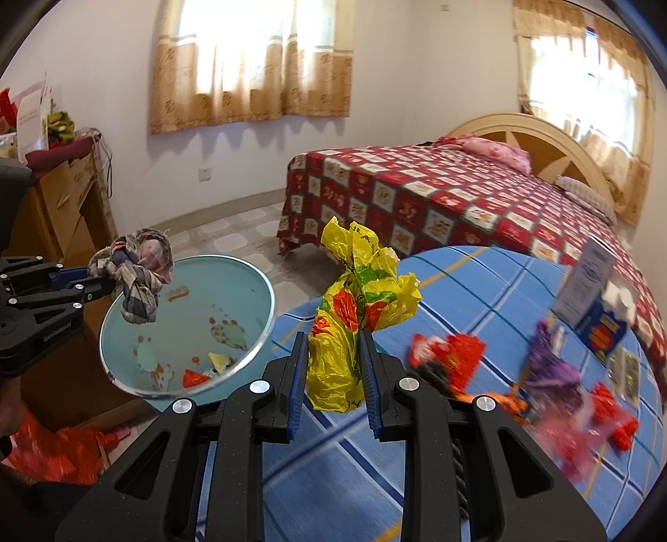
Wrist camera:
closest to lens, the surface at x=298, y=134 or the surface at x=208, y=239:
surface at x=208, y=239
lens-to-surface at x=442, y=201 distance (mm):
627
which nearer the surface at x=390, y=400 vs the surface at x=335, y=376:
surface at x=390, y=400
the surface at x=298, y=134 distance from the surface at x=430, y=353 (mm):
2033
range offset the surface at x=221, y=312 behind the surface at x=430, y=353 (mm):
194
